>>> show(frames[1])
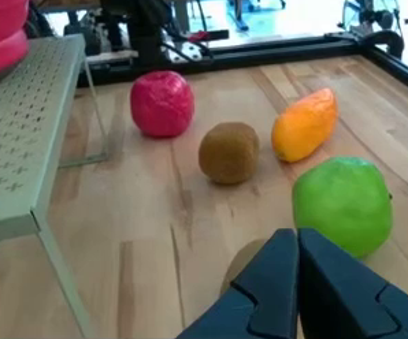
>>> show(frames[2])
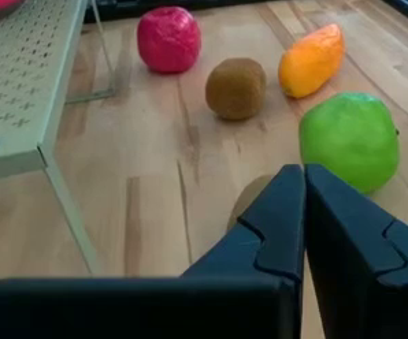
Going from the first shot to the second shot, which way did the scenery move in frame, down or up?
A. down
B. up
B
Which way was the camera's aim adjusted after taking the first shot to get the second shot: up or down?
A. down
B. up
A
